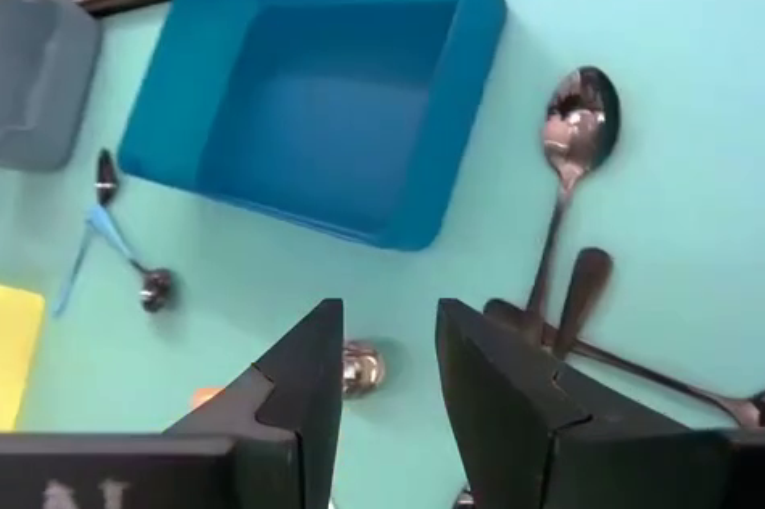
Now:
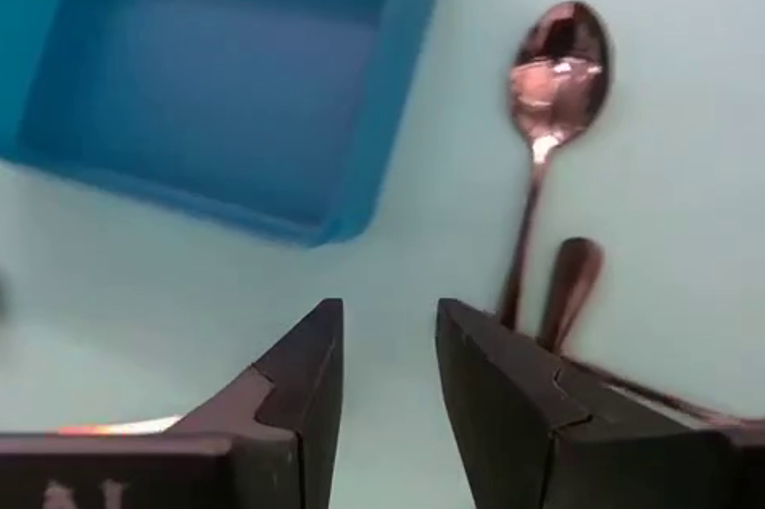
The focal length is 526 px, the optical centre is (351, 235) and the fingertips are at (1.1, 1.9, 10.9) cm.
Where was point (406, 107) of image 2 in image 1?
[463, 148]
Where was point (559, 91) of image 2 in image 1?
[572, 135]
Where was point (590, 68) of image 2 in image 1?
[597, 117]
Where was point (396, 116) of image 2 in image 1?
[454, 155]
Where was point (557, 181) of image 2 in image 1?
[578, 205]
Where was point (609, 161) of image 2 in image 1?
[620, 189]
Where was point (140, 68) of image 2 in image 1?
[276, 121]
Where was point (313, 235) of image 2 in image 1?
[376, 243]
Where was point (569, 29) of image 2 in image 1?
[581, 87]
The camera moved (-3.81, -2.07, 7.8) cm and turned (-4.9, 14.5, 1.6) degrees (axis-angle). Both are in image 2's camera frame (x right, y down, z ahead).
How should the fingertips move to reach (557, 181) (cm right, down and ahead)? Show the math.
Match in image 1: (578, 205)
Lens distortion: small
With the camera's turn undone = (578, 205) rotated by (4.9, -14.5, -1.6) degrees = (433, 159)
Disparity in x = 433 - 557 = -124 px
Pixels from centre = 433 - 351 = 82 px
Depth = (focal length * move right - pixels from centre * move ahead) / disparity = (526 * (-3.81) - 82 * 7.8) / (-124) = (-2004.06 - 639.6) / (-124) = -2643.66 / (-124) = 21.3 cm
Right of the camera = (x - centre x) * depth / focal length = (557 - 351) * 21.3 / 526 = 8.3 cm
Down from the camera = (y - centre y) * depth / focal length = (181 - 235) * 21.3 / 526 = -2.2 cm
Offset = (right, down, depth) - fingertips = (8.3, -2.2, 21.3) - (1.1, 1.9, 10.9) = (7.2, -4.1, 10.4) cm
Would the fingertips close on that exact spot? no
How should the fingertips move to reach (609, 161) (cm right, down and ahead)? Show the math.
Match in image 1: (620, 189)
Lens distortion: small
With the camera's turn undone = (620, 189) rotated by (4.9, -14.5, -1.6) degrees = (469, 144)
Disparity in x = 469 - 609 = -140 px
Pixels from centre = 469 - 351 = 118 px
Depth = (focal length * move right - pixels from centre * move ahead) / disparity = (526 * (-3.81) - 118 * 7.8) / (-140) = (-2004.06 - 920.4) / (-140) = -2924.46 / (-140) = 20.9 cm
Right of the camera = (x - centre x) * depth / focal length = (609 - 351) * 20.9 / 526 = 10.3 cm
Down from the camera = (y - centre y) * depth / focal length = (161 - 235) * 20.9 / 526 = -2.9 cm
Offset = (right, down, depth) - fingertips = (10.3, -2.9, 20.9) - (1.1, 1.9, 10.9) = (9.2, -4.8, 10.0) cm
Would the fingertips close on that exact spot? no
